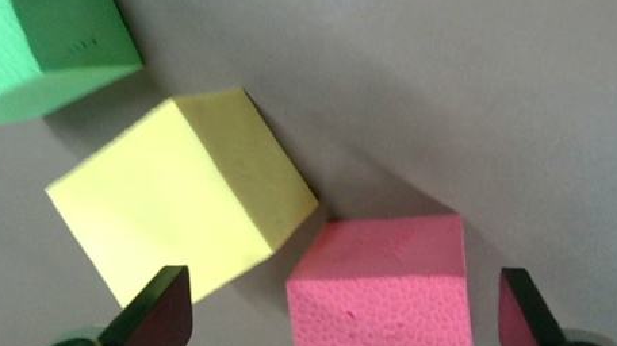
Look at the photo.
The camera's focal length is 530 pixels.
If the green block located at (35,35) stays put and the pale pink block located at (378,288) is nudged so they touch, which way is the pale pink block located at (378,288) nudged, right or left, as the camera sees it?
left

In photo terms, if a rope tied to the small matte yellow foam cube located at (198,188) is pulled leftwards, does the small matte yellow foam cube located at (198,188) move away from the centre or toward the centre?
away from the centre

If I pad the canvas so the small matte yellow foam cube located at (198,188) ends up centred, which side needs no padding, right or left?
right

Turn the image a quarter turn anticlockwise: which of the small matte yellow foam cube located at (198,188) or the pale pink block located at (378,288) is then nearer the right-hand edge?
the pale pink block

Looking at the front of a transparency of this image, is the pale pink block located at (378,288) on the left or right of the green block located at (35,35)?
right

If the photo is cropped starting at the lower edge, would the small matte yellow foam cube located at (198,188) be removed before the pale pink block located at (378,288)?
no

